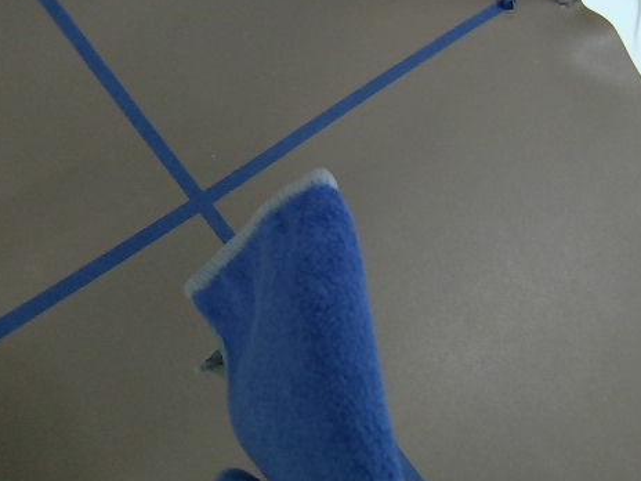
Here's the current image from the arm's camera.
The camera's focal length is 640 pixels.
camera depth of the spot at (84, 357) (centimetres) = 36
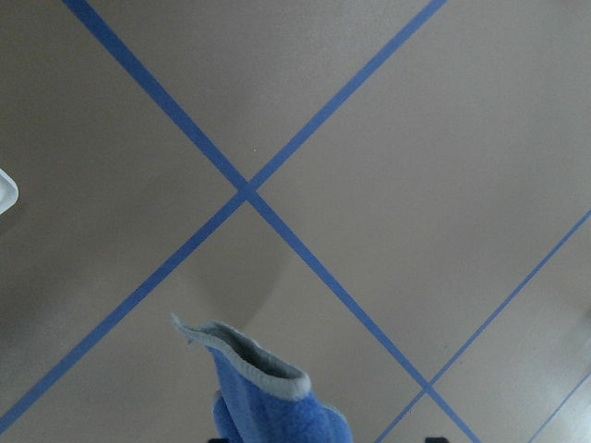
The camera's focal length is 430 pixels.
camera depth of the spot at (570, 353) (centimetres) = 74
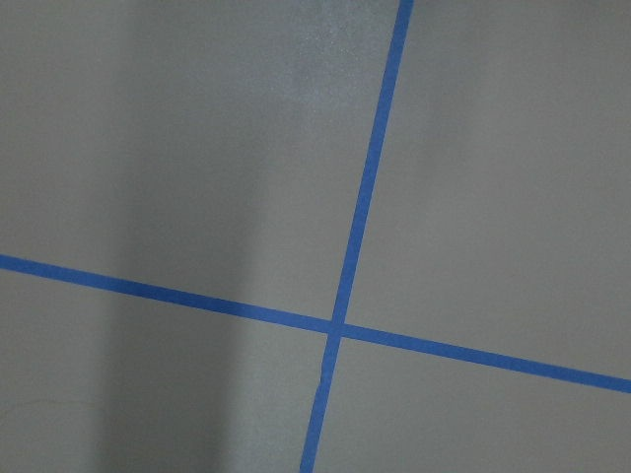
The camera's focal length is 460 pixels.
camera depth of the spot at (202, 23) (centimetres) = 33
